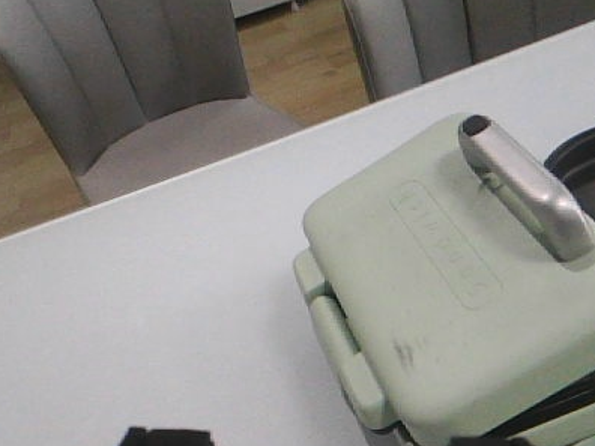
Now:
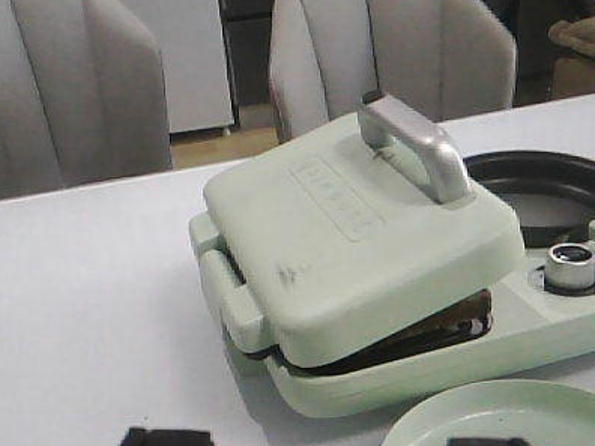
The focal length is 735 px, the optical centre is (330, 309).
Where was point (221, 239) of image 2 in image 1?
[328, 286]
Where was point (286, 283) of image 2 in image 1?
[404, 362]
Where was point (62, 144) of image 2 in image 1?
[138, 80]
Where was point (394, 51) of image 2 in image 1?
out of view
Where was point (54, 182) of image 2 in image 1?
[137, 119]
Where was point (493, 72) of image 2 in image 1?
out of view
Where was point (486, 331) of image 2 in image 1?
out of view
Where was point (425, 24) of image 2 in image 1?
out of view
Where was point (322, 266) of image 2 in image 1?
[440, 341]
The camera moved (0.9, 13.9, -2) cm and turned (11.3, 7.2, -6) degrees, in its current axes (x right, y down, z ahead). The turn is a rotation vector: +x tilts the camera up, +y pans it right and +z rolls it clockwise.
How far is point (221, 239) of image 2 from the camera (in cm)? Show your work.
Same point in image 1: (328, 286)
Lens distortion: small
Corrected for the turn = (328, 286) rotated by (-11.3, -7.2, 6) degrees = (229, 427)
Parallax in y = 427 − 239 = 188 px
Pixels from centre = 427 − 309 = 118 px
Depth = (focal length × move down − pixels from centre × move ahead) ÷ parallax = (735 × 13.9 − 118 × (-2)) ÷ 188 = (10216.5 − (-236)) ÷ 188 = 10452.5 ÷ 188 = 55.6 cm
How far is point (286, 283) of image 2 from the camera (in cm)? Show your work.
Same point in image 1: (404, 362)
Lens distortion: small
Corrected for the turn = (404, 362) rotated by (-11.3, -7.2, 6) degrees = (298, 514)
Parallax in y = 514 − 283 = 231 px
Pixels from centre = 514 − 309 = 205 px
Depth = (focal length × move down − pixels from centre × move ahead) ÷ parallax = (735 × 13.9 − 205 × (-2)) ÷ 231 = (10216.5 − (-410)) ÷ 231 = 10626.5 ÷ 231 = 46.0 cm
